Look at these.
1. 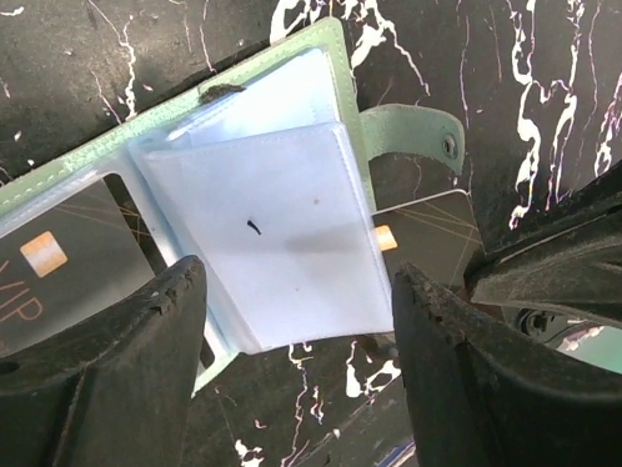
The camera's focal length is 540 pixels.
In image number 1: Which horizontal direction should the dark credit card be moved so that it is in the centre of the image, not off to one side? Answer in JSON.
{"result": "right"}
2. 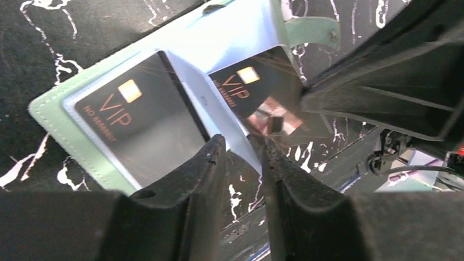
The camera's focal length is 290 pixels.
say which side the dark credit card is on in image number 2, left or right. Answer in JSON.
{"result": "left"}
